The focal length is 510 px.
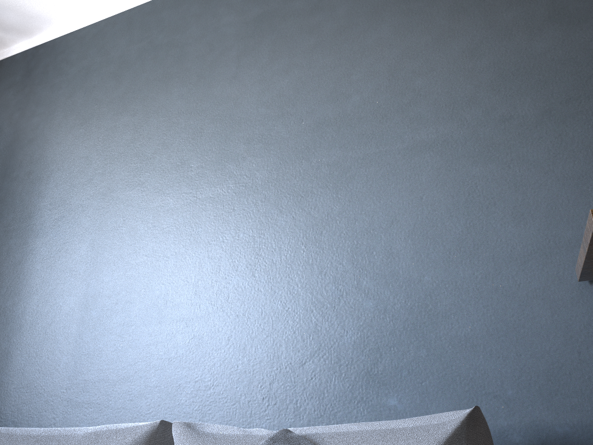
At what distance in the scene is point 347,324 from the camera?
5.60 ft

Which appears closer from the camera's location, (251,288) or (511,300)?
(511,300)

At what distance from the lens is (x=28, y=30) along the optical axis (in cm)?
304

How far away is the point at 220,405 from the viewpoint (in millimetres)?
1787

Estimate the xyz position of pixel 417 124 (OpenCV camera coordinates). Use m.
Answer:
(0.44, -0.38, 1.86)

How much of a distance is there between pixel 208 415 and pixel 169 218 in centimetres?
83

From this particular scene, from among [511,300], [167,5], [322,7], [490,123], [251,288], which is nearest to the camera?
[511,300]

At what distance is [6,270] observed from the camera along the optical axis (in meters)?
2.48

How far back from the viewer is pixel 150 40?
2.66m

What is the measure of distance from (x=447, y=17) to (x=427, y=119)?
0.45 meters

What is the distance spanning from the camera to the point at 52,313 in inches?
88.8

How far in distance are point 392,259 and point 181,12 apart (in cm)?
177

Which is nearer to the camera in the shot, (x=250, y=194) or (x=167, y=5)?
(x=250, y=194)

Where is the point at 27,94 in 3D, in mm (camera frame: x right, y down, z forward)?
(-1536, -776, 2932)

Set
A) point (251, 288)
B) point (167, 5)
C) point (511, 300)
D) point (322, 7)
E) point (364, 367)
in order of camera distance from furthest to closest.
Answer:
point (167, 5) → point (322, 7) → point (251, 288) → point (364, 367) → point (511, 300)

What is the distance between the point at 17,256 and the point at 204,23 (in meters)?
1.46

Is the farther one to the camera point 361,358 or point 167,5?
point 167,5

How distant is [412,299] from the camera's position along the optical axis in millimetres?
1650

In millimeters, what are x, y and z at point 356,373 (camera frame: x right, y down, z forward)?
(191, 455, 1639)

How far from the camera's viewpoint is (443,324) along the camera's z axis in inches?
62.4

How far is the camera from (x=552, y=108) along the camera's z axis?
1686mm

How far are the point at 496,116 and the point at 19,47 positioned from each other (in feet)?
9.32

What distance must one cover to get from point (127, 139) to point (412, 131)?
1.37 meters
